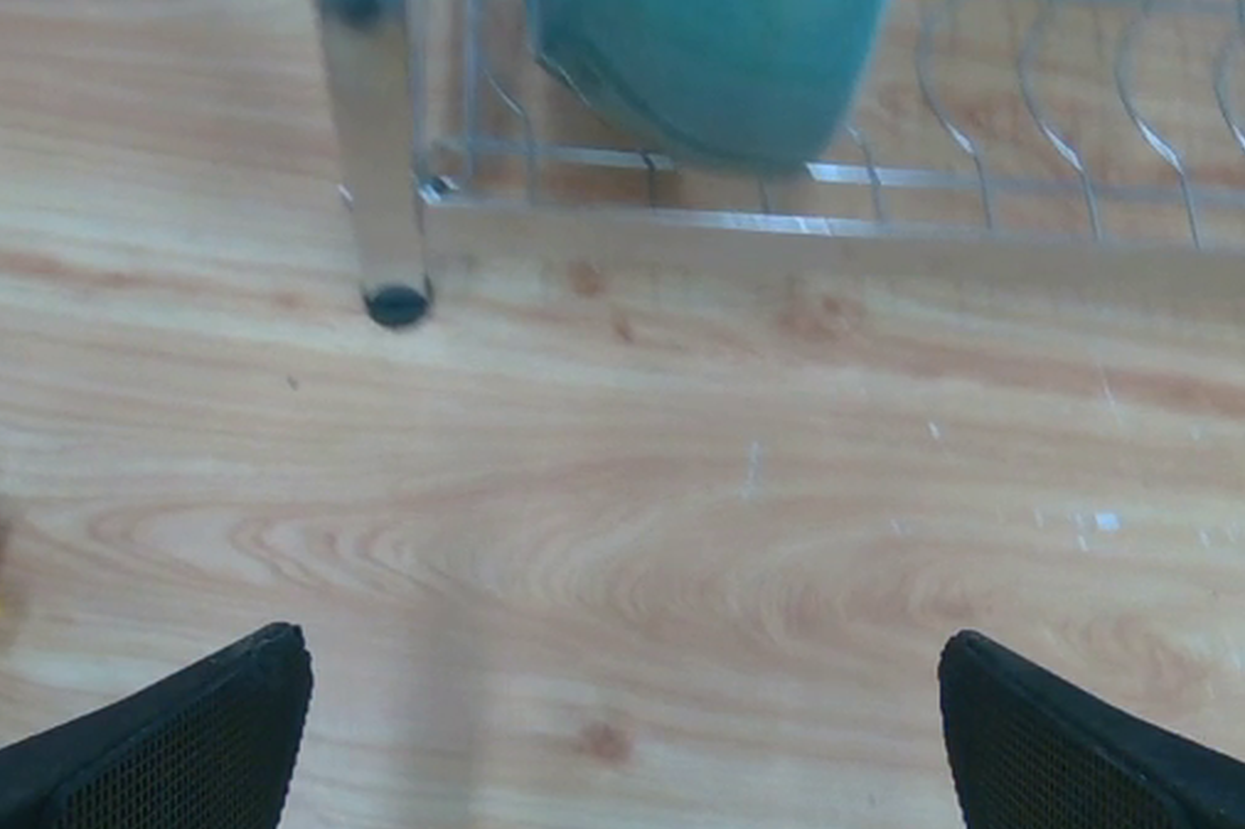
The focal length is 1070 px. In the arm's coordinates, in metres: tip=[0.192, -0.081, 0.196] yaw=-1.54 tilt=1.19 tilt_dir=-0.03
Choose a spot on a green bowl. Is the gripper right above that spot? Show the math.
Green bowl: at (702, 18)
Spot straight below the gripper: (528, 767)
Gap right in the picture ≈ 0.024 m
Gap up in the picture ≈ 0.160 m
Picture right, in the arm's axes = (cos(yaw), sin(yaw)) = (cos(-1.54), sin(-1.54)) = (0.031, -1.000)
Picture up, in the arm's axes = (-sin(yaw), cos(yaw)) = (1.000, 0.031)
Move = gap right × picture right + gap up × picture up = 0.024 × (0.031, -1.000) + 0.160 × (1.000, 0.031) = (0.161, -0.019) m
New position = tip + move = (0.192, -0.081) + (0.161, -0.019) = (0.353, -0.100) m
Distance to move = √(0.161² + (-0.019)²) = 0.162 m
Lined up (within 0.02 m)? 0.162 ≥ 0.02, so no
